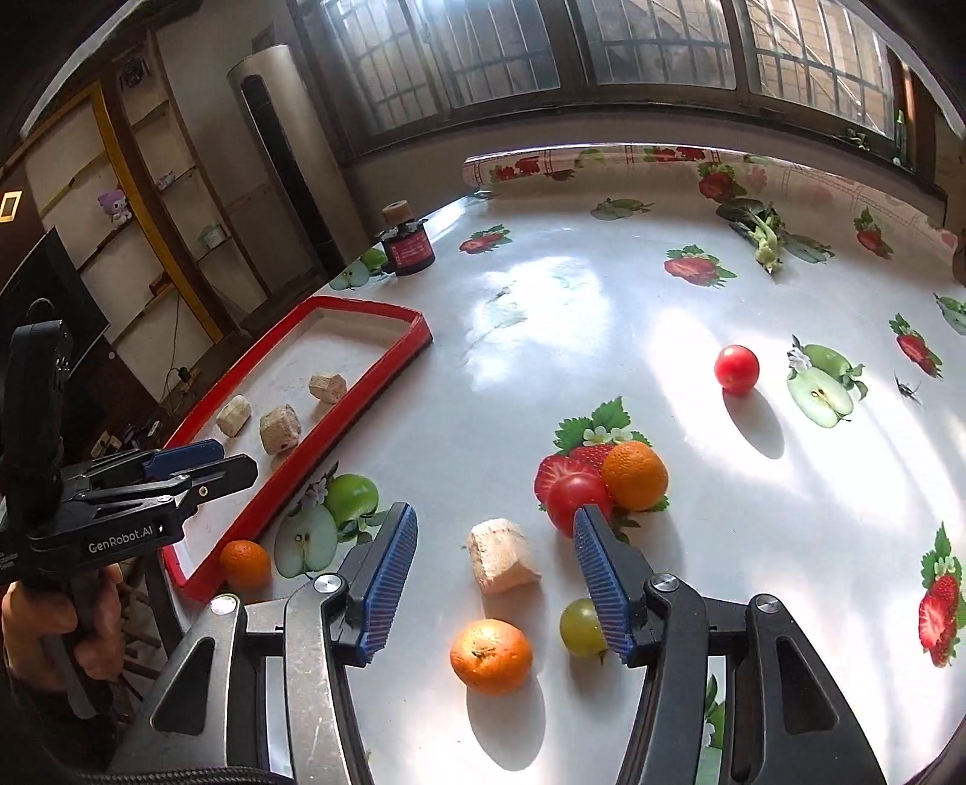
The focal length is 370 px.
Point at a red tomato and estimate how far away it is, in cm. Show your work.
Location: (572, 491)
Edges: (549, 515), (606, 489)
Size in pixels = √((606 − 549)² + (515 − 489)²) = 63 px
True size ≈ 3.0 cm
Distance = focal length × true size ÷ size in pixels = 370 × 3.0 ÷ 63 = 17.6 cm
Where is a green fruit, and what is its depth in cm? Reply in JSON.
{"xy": [354, 494], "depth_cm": 23.3}
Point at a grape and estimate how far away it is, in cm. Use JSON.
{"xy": [581, 633], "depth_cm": 13.1}
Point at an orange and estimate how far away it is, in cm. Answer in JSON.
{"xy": [491, 655], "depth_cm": 12.6}
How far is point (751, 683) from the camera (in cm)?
4.6
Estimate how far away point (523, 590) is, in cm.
16.9
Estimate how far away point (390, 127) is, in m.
1.575
